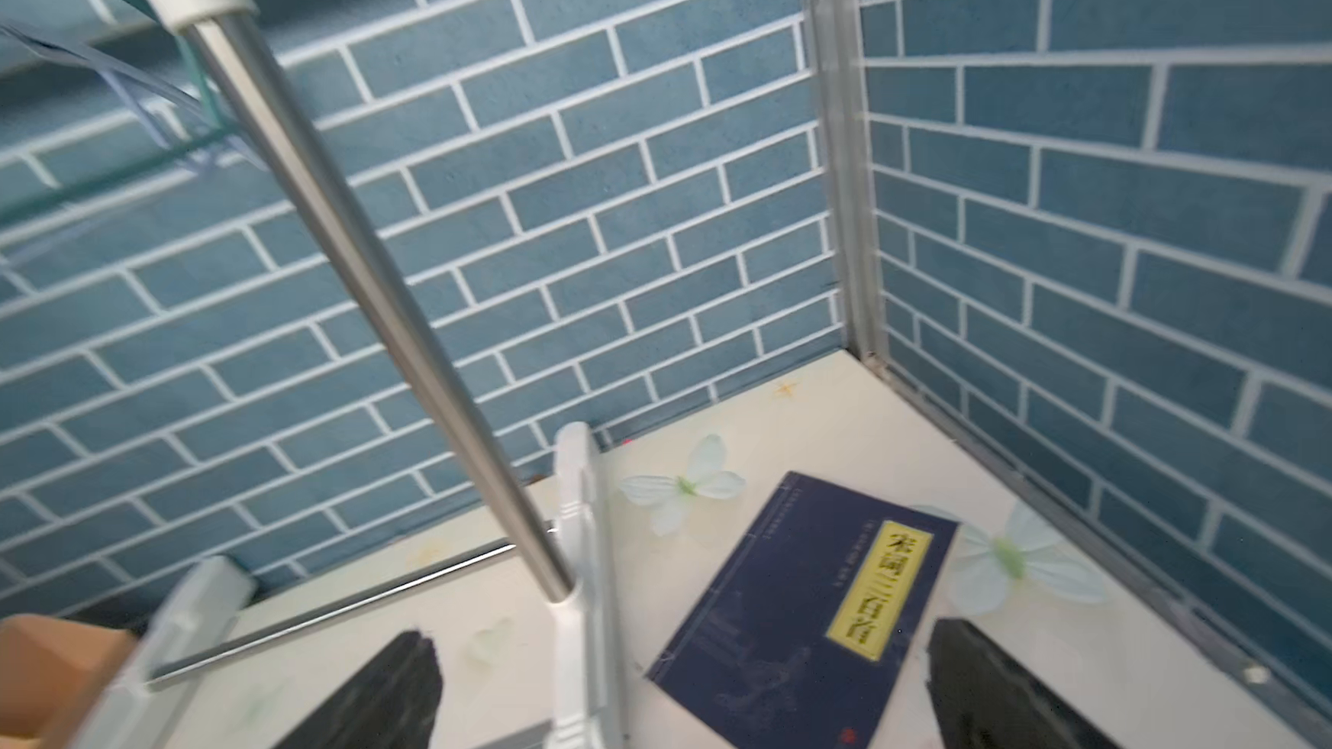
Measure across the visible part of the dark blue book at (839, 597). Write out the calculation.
Physical size ~ 18.7 cm
Edges: (735, 747), (904, 507)
Apparent size = sqrt((904 - 735)**2 + (747 - 507)**2) = 294 px
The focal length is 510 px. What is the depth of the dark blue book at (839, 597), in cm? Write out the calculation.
Depth = focal length * physical size / apparent size = 510 * 18.7 / 294 = 32.4 cm
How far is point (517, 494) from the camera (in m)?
0.30
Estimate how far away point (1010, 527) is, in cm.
34.7
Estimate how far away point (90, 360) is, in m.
0.41
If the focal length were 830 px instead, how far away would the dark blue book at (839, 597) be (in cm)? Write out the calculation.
Depth = focal length * physical size / apparent size = 830 * 18.7 / 294 = 52.8 cm
